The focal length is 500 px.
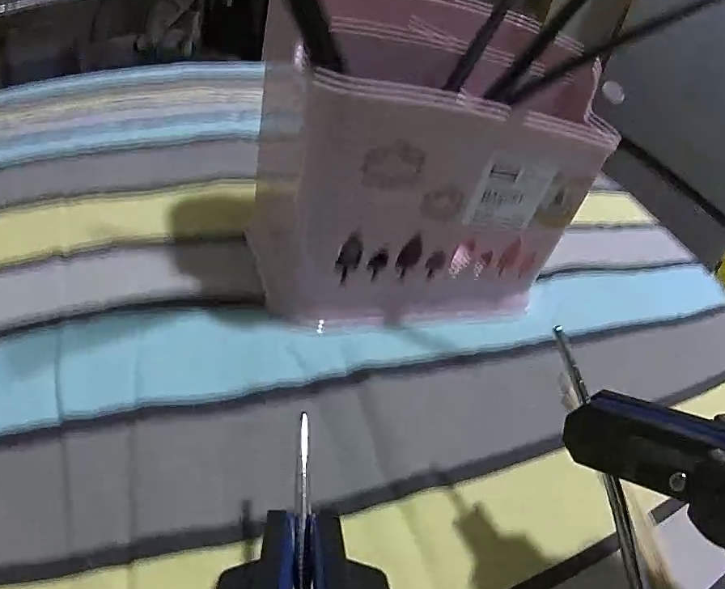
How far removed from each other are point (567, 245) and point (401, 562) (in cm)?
25.8

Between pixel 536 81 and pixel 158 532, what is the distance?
203mm

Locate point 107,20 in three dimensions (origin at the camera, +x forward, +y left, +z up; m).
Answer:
(1.205, 0.714, 0.879)

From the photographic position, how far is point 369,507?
6.25 inches

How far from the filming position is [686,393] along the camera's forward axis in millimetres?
254

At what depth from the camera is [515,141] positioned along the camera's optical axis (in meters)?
0.18

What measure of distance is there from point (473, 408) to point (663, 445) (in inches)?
3.96

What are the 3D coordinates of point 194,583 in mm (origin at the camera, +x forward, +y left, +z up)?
(124, 49, -85)

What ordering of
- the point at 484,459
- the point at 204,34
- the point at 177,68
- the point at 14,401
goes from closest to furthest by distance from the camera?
the point at 14,401
the point at 484,459
the point at 177,68
the point at 204,34

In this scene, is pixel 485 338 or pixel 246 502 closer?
pixel 246 502

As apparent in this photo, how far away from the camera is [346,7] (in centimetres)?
20.8

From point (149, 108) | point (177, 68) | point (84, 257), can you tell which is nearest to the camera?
point (84, 257)

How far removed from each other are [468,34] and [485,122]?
4.03 inches

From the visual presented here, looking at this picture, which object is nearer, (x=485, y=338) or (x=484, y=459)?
(x=484, y=459)

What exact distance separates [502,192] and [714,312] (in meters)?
0.26

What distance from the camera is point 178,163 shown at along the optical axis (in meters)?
0.29

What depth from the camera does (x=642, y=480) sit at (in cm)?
11.0

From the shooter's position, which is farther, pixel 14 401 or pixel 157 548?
pixel 14 401

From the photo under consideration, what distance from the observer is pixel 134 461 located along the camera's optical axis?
14.8 cm

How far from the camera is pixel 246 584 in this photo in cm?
8.1

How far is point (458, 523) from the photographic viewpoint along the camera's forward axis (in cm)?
16.2

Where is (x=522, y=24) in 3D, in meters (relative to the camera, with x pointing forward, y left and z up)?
(0.239, -0.091, 0.153)

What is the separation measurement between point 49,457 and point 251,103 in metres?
0.33
